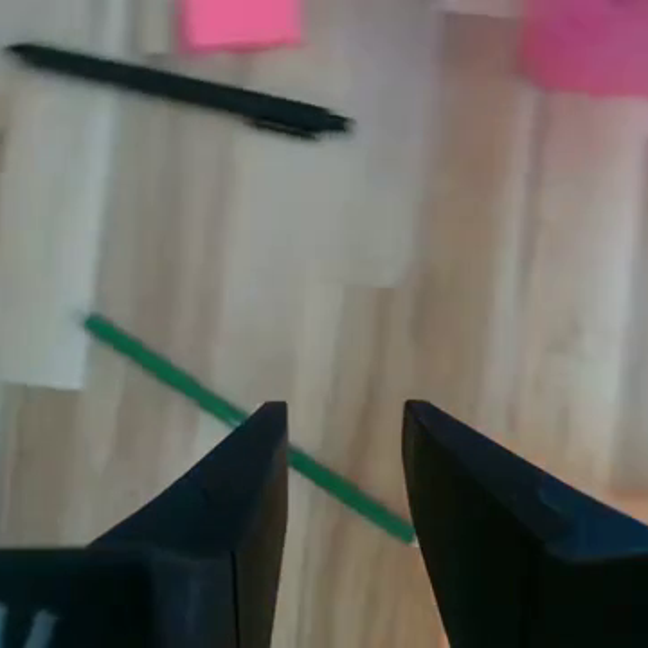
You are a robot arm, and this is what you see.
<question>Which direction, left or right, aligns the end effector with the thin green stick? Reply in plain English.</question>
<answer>Left, that's it.</answer>
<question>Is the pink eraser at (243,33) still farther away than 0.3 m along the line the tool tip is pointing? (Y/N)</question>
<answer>N.</answer>
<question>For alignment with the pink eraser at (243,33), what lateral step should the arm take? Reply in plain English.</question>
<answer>Approximately 0.033 m to the left.</answer>
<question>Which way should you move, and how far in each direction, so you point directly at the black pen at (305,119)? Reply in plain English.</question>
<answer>Move 0.007 m to the left and 0.051 m up to align with the black pen.</answer>
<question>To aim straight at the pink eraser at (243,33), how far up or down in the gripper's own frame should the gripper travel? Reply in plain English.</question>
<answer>Go 0.085 m up.</answer>
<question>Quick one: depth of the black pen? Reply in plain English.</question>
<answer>0.242 m.</answer>
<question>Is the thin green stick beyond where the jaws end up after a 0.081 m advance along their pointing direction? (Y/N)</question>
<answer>Y.</answer>
